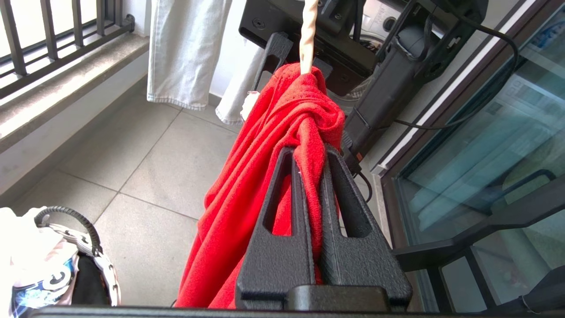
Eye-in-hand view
Between the spot at pixel 138,172 and the spot at pixel 48,278, which is further from where the shot was taken? the spot at pixel 138,172
Between the spot at pixel 450,166 and the tiled floor at pixel 146,167, which is further from where the shot was taken? the spot at pixel 450,166
Between the spot at pixel 467,109 and the spot at pixel 155,202, which is further from where the shot was taken? the spot at pixel 467,109
what is distance of the spot at pixel 166,194 to the camera
Give it in cm. 115cm
